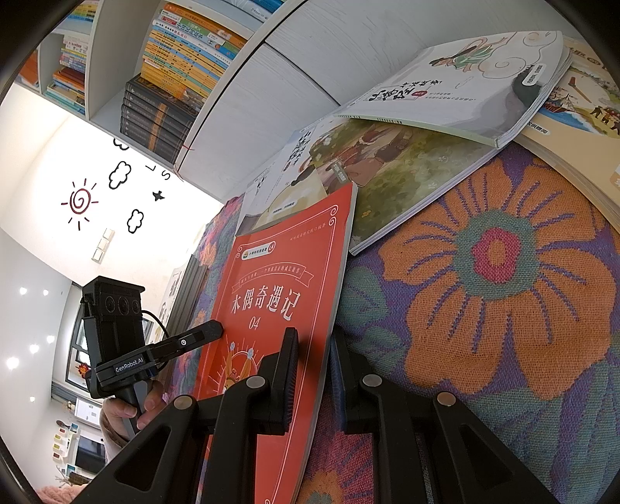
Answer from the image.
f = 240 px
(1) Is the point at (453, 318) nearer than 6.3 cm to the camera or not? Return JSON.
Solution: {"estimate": false}
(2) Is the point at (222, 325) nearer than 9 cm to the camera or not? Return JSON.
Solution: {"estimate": false}
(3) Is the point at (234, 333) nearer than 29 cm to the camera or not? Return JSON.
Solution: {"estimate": true}
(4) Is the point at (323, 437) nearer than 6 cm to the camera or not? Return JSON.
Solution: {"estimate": false}
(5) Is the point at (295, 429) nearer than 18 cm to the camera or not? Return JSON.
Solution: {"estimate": true}
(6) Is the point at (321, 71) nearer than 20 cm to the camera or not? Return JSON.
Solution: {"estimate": false}
